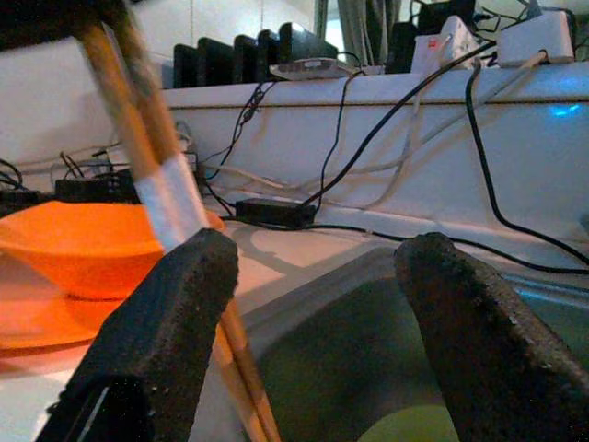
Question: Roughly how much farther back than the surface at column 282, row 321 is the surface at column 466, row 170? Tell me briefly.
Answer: Something like 186 millimetres.

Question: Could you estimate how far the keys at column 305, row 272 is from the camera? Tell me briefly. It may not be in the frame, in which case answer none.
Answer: none

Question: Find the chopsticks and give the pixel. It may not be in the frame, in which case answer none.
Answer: column 161, row 198

